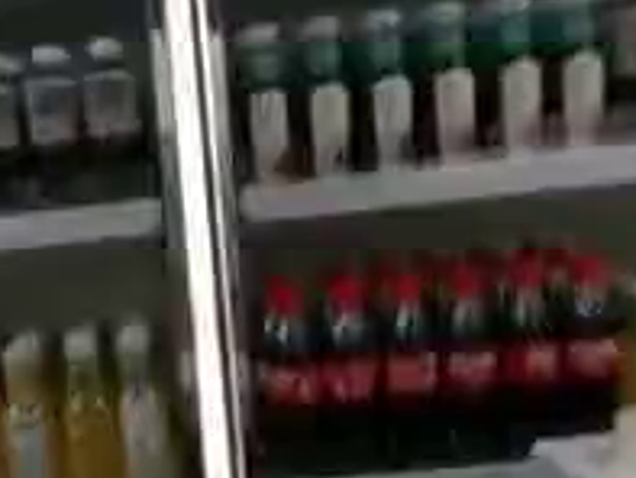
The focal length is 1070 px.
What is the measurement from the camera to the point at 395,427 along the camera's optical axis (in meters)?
1.346

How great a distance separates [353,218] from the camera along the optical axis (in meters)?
1.611

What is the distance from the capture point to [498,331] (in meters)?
1.350

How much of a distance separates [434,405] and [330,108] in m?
0.378

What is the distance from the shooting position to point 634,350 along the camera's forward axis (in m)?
1.359

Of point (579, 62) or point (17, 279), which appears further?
point (17, 279)

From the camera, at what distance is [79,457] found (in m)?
1.279

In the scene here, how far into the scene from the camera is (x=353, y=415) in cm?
133.0

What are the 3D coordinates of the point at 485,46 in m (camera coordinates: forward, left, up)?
(1.384, -0.188, 0.221)

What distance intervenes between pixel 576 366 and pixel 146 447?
516 millimetres

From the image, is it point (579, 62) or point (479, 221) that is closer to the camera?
point (579, 62)

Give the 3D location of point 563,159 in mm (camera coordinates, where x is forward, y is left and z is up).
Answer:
(1340, -270, 84)

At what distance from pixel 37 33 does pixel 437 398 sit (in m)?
0.778

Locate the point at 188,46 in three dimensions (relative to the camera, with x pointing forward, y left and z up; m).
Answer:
(1.174, 0.140, 0.203)

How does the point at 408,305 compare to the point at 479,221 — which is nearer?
the point at 408,305

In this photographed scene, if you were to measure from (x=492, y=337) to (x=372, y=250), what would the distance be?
305mm

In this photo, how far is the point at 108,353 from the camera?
4.342 feet

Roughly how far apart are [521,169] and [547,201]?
12.99 inches

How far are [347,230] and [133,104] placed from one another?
1.355 feet

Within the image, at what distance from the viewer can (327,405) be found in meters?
1.324

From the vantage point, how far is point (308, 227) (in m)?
1.577
